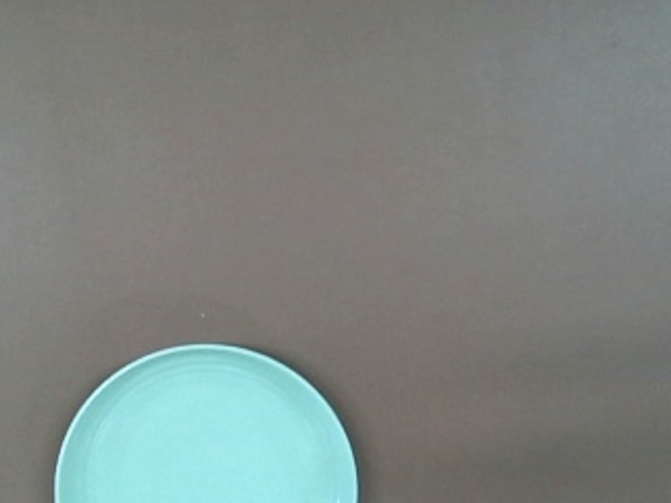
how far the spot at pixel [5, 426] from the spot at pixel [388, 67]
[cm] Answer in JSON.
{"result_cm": 35.1}
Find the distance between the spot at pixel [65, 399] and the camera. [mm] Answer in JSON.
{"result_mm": 525}
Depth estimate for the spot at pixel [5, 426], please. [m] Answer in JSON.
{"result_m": 0.521}
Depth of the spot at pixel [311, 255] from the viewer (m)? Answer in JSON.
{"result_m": 0.541}
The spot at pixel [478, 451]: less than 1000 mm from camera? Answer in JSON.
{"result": true}
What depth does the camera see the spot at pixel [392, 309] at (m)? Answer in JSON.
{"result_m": 0.548}
